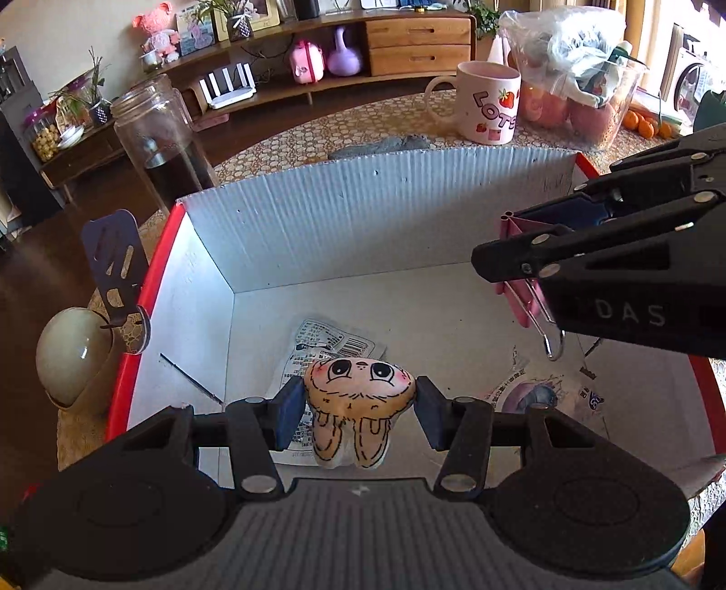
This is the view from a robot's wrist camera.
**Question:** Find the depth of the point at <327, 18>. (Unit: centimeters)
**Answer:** 118.0 cm

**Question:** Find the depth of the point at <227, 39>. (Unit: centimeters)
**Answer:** 122.2 cm

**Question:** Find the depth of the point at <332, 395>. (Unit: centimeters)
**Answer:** 13.2 cm

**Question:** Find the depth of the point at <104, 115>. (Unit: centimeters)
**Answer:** 122.2 cm

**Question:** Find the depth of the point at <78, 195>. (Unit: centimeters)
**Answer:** 152.5 cm

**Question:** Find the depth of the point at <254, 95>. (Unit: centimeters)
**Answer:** 141.6 cm

